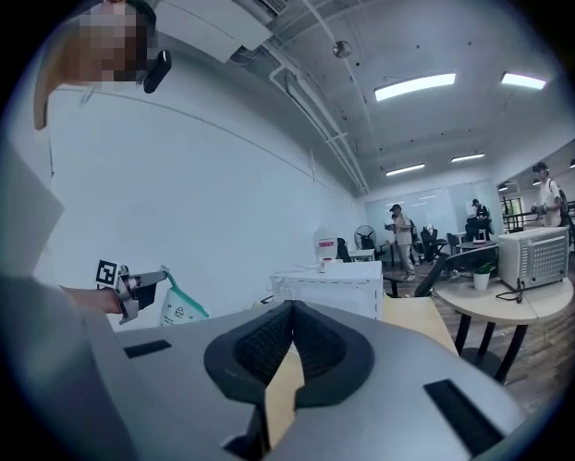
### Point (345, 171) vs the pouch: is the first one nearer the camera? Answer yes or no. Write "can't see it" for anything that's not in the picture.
No.

